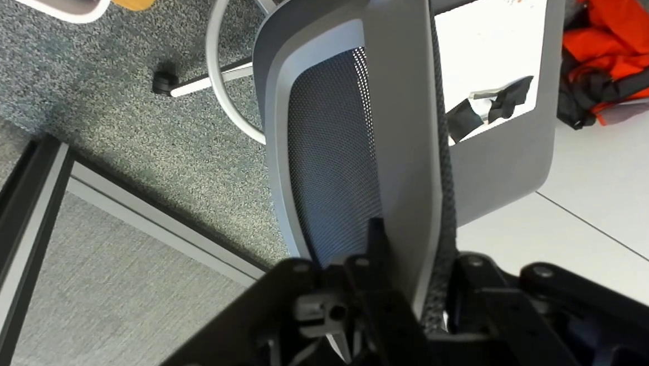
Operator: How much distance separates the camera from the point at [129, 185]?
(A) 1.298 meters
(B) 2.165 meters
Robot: A
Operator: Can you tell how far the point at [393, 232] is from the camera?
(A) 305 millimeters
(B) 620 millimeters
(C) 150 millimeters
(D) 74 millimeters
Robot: C
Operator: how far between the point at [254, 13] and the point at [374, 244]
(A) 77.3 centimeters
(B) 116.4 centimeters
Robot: B
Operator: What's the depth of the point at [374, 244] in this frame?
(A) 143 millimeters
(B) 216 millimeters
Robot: A
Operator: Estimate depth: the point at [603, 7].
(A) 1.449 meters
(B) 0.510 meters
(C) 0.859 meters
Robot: A
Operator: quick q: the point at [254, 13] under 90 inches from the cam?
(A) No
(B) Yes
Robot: B
